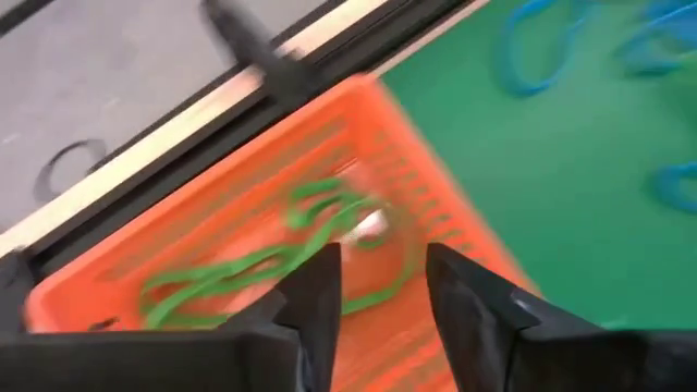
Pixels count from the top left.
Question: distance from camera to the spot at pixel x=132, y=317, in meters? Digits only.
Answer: 0.158

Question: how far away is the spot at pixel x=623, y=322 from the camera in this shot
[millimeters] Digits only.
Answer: 168

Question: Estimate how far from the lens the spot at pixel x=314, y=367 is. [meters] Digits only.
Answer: 0.068

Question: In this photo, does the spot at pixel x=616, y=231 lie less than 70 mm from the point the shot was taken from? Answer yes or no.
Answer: No

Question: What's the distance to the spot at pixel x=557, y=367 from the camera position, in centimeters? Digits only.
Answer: 4.9

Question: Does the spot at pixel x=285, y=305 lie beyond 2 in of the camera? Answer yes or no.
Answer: Yes

